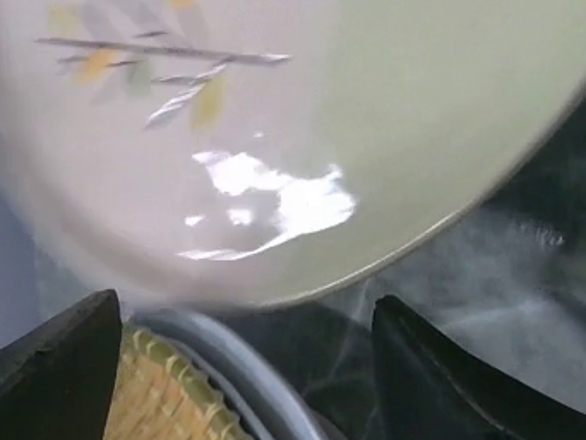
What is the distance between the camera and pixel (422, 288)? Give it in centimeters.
~18.5 centimeters.
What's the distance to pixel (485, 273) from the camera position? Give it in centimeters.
~16.7 centimeters.
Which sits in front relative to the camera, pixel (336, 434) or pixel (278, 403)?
Pixel (278, 403).
